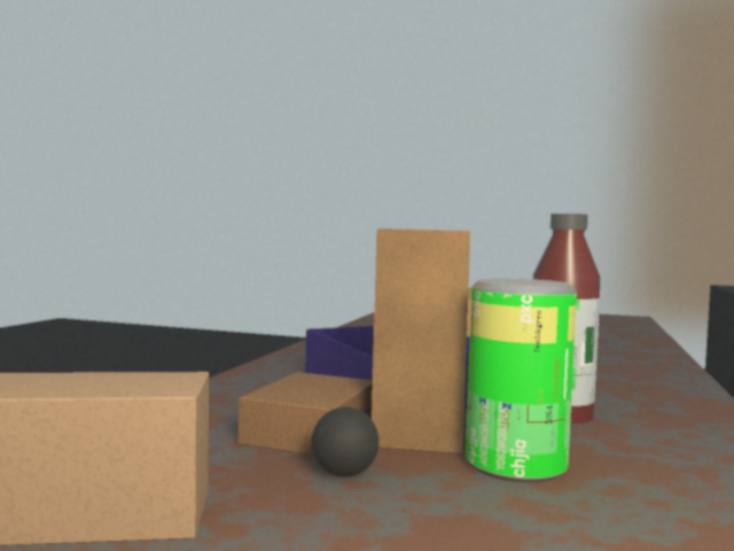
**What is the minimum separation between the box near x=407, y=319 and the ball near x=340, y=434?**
33 millimeters.

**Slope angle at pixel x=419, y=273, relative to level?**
90 degrees.

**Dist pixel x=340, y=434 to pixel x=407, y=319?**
99 millimeters.

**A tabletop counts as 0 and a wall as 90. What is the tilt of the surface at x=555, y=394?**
90 degrees.

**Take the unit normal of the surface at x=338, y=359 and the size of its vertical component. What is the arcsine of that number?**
0 degrees.

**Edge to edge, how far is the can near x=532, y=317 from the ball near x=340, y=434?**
61 millimeters.

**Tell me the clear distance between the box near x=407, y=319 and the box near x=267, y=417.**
5 millimeters.

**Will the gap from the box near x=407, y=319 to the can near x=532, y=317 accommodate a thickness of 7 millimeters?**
No.

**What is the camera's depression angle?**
4 degrees.

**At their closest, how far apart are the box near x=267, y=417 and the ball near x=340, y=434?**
8 millimeters.

